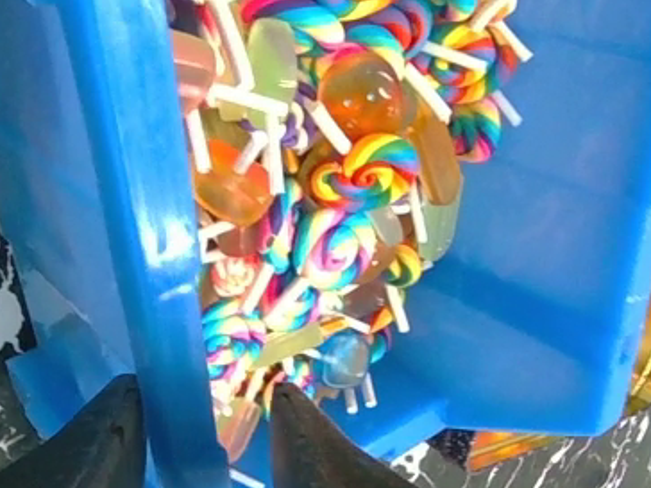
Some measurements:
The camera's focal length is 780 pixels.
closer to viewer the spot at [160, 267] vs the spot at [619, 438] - The spot at [160, 267].
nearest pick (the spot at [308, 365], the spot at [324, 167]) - The spot at [324, 167].
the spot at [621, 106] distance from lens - 0.205 m.
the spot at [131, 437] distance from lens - 0.113 m.
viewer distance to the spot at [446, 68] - 0.215 m.
